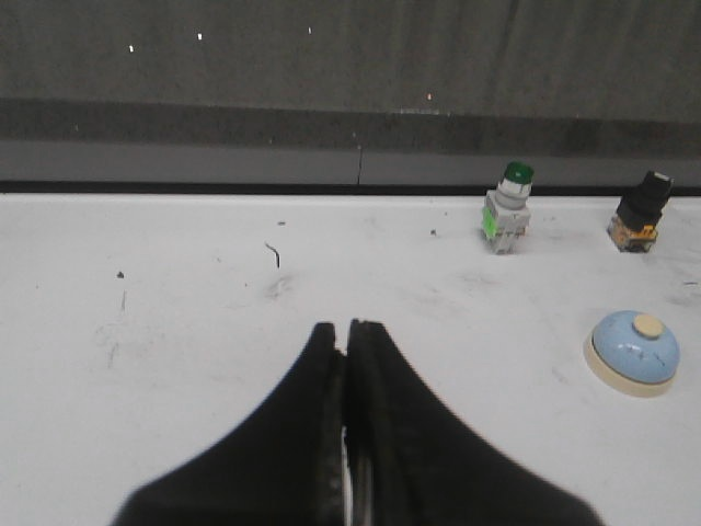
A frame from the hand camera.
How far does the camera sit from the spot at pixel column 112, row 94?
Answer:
It's roughly 18.6in from the lens.
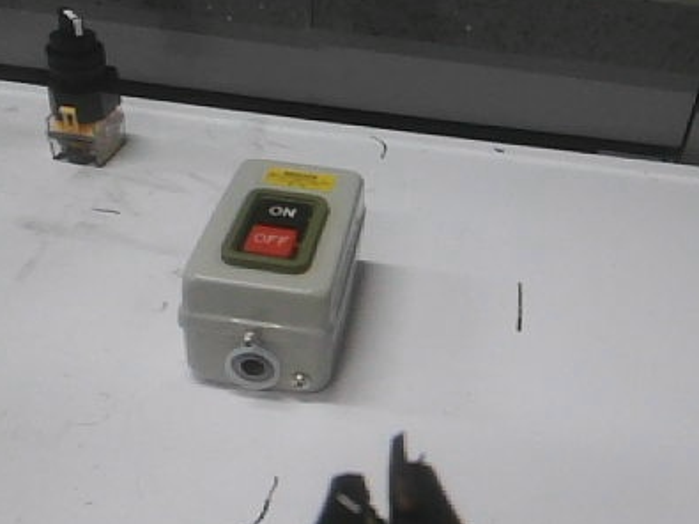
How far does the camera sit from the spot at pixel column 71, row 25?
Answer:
It's roughly 17.4in from the lens.
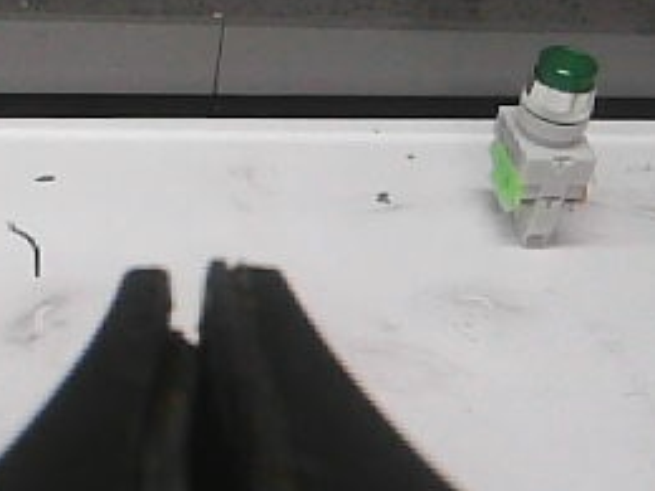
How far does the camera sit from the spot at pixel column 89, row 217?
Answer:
It's roughly 19.8in from the lens.
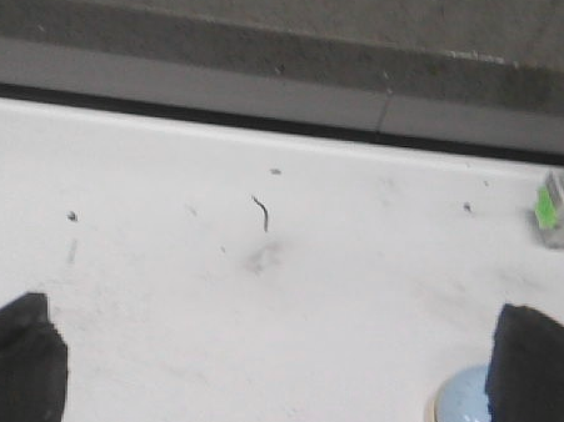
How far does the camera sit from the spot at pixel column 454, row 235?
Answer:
It's roughly 17.3in from the lens.
